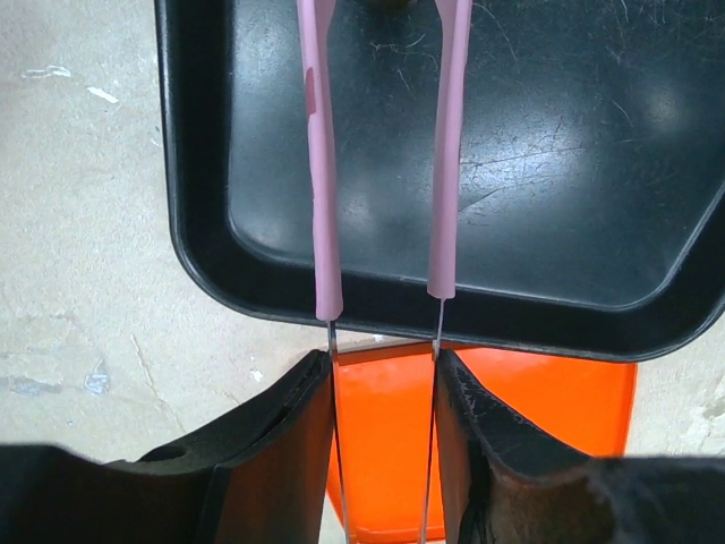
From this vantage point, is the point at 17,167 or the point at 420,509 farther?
the point at 420,509

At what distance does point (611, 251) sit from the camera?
0.217 meters

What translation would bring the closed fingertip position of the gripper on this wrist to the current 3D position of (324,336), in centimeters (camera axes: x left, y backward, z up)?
(2.6, -10.5, -0.6)

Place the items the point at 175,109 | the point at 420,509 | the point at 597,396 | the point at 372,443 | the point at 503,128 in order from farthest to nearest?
the point at 420,509
the point at 372,443
the point at 597,396
the point at 503,128
the point at 175,109

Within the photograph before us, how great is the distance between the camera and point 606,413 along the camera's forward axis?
0.276 meters

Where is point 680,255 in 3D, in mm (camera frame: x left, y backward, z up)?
(-151, -217, 8)

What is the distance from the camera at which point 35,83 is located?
0.621 feet

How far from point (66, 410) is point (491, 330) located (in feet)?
0.798

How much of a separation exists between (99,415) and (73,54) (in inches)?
7.87

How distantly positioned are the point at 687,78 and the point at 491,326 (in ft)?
0.421

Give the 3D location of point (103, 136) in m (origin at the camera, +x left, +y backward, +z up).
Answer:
(0.100, -0.200, 0.053)

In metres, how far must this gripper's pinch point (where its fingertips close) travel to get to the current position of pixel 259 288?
0.089

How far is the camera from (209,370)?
27.0 cm

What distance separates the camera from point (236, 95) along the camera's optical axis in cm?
18.8

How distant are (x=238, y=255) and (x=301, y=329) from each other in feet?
0.177

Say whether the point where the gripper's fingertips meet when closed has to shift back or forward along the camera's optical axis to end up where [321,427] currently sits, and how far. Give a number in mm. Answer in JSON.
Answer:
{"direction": "back", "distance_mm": 32}

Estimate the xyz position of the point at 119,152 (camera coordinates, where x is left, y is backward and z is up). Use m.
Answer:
(0.096, -0.203, 0.047)

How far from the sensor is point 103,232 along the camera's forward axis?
22.4 cm

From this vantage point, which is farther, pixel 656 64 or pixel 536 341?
pixel 536 341

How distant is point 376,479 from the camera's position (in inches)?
12.58

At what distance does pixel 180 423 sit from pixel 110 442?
49 mm

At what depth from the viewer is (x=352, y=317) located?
218 millimetres

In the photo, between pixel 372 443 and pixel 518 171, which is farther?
pixel 372 443

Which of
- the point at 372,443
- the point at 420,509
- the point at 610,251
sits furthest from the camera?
the point at 420,509

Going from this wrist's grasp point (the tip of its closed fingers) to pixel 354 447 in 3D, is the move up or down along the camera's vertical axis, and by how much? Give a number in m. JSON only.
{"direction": "down", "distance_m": 0.081}

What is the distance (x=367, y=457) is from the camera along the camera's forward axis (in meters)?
0.306
